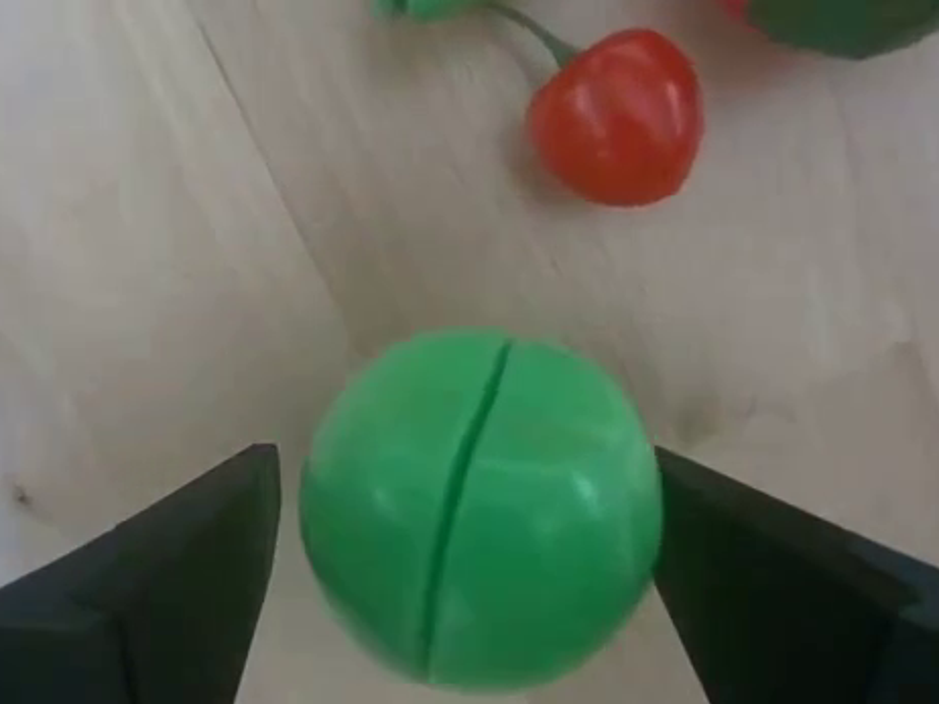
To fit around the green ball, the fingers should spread 48mm.
